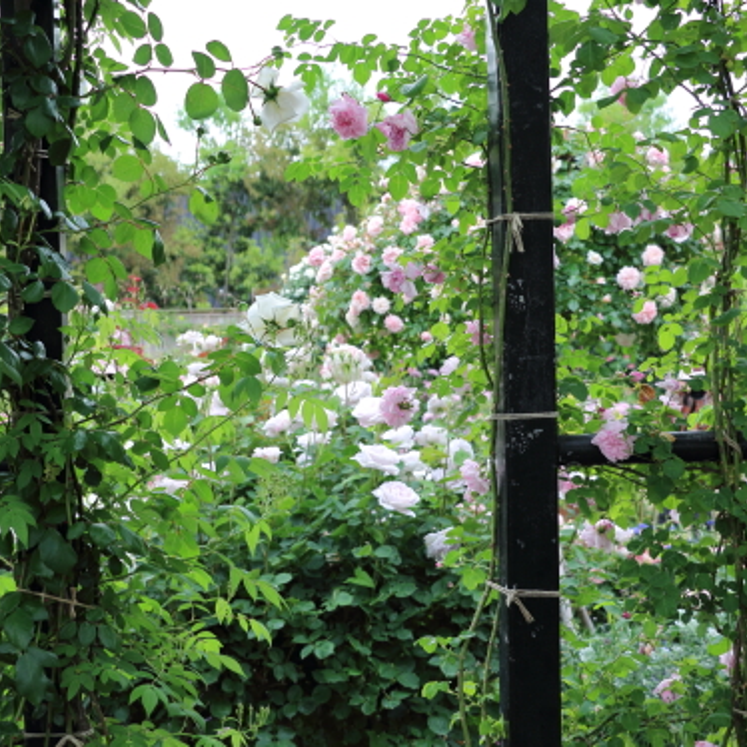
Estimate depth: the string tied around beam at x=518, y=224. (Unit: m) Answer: 2.14 m.
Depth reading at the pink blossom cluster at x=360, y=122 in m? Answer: 2.37 m.
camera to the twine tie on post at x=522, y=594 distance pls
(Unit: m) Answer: 2.15 m.
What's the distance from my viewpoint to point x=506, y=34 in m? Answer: 2.14 m.
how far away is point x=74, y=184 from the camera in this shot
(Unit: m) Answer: 2.09 m.
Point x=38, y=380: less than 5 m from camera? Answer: Yes.
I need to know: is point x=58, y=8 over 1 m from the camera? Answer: Yes.
